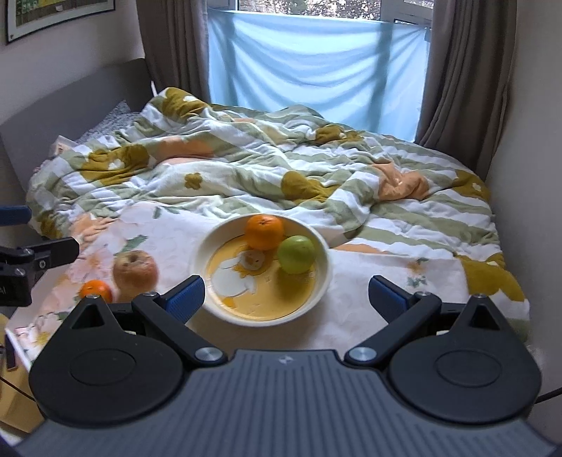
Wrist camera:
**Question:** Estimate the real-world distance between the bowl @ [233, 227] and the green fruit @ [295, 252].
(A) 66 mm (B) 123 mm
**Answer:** (B) 123 mm

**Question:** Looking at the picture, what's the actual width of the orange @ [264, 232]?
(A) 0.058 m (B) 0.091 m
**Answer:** (A) 0.058 m

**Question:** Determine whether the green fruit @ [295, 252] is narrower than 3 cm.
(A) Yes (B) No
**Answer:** (B) No

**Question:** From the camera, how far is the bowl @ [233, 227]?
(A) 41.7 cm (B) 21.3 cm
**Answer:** (A) 41.7 cm

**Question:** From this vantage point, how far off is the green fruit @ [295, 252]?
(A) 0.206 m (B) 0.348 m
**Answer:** (B) 0.348 m

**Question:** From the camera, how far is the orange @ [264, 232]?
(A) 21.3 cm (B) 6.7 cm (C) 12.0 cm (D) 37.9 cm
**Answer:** (D) 37.9 cm

